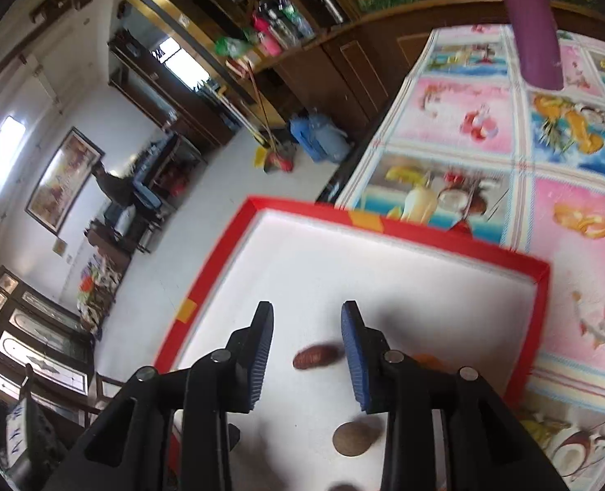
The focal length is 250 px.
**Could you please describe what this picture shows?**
A black two-fingered gripper is positioned over a white board with a red border holding a few small brownish objects, beside a table with a fruit-patterned cloth in a room with furniture in the background.

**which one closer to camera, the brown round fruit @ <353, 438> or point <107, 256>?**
The brown round fruit @ <353, 438>.

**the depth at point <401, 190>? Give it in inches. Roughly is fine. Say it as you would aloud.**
Eight inches.

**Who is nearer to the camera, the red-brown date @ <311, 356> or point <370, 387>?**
Point <370, 387>.

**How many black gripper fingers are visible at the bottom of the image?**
Two fingers

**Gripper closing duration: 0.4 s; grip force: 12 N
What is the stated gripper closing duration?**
0.4 s

